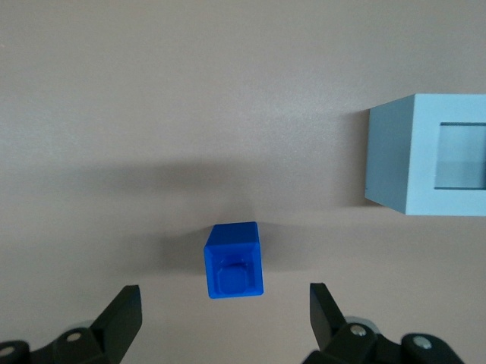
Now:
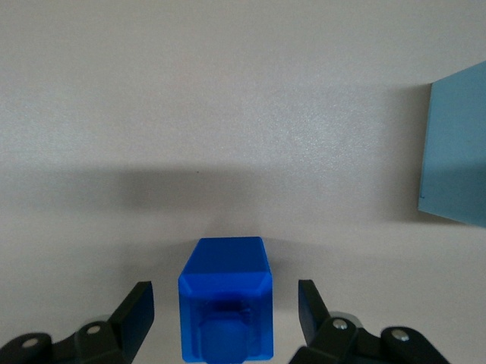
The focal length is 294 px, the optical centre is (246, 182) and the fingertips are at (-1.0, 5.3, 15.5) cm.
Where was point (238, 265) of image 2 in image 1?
[240, 239]
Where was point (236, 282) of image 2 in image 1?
[238, 249]
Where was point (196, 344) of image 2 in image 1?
[217, 286]
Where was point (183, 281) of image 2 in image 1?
[207, 250]
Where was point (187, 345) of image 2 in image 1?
[212, 287]
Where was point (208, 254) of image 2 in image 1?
[221, 233]
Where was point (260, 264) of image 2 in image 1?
[254, 238]
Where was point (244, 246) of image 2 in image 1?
[244, 228]
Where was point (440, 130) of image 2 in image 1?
[374, 143]
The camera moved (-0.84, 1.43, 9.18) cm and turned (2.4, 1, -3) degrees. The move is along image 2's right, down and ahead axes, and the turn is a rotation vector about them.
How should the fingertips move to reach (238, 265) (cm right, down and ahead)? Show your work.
Same point in image 1: (240, 239)
Lens distortion: small
With the camera's turn undone = (240, 239) rotated by (-2.4, -1, 3) degrees = (231, 251)
Shift in y = 251 - 265 = -14 px
Pixels from centre = 251 - 182 = 69 px
Depth = (focal length × move down - pixels from centre × move ahead) / shift = (294 × 1.43 - 69 × 9.18) / (-14) = (420.42 - 633.42) / (-14) = -213 / (-14) = 15.2 cm
Right of the camera = (x - centre x) × depth / focal length = (238 - 246) × 15.2 / 294 = -0.4 cm
Down from the camera = (y - centre y) × depth / focal length = (265 - 182) × 15.2 / 294 = 4.3 cm
From the fingertips = (right, down, depth) - fingertips = (-0.4, 4.3, 15.2) - (-1.0, 5.3, 15.5) = (0.6, -1.0, -0.3) cm
If I closed now, would that point be between the fingertips? maybe
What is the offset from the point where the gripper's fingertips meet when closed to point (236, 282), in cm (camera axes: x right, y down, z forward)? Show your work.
Same point in image 1: (238, 249)
Lens distortion: small
With the camera's turn undone = (238, 249) rotated by (-2.4, -1, 3) degrees = (229, 261)
Shift in y = 261 - 282 = -21 px
Pixels from centre = 261 - 182 = 79 px
Depth = (focal length × move down - pixels from centre × move ahead) / shift = (294 × 1.43 - 79 × 9.18) / (-21) = (420.42 - 725.22) / (-21) = -304.8 / (-21) = 14.5 cm
Right of the camera = (x - centre x) × depth / focal length = (236 - 246) × 14.5 / 294 = -0.5 cm
Down from the camera = (y - centre y) × depth / focal length = (282 - 182) × 14.5 / 294 = 4.9 cm
From the fingertips = (right, down, depth) - fingertips = (-0.5, 4.9, 14.5) - (-1.0, 5.3, 15.5) = (0.5, -0.4, -1.0) cm
If I closed now, would that point be between the fingertips? yes
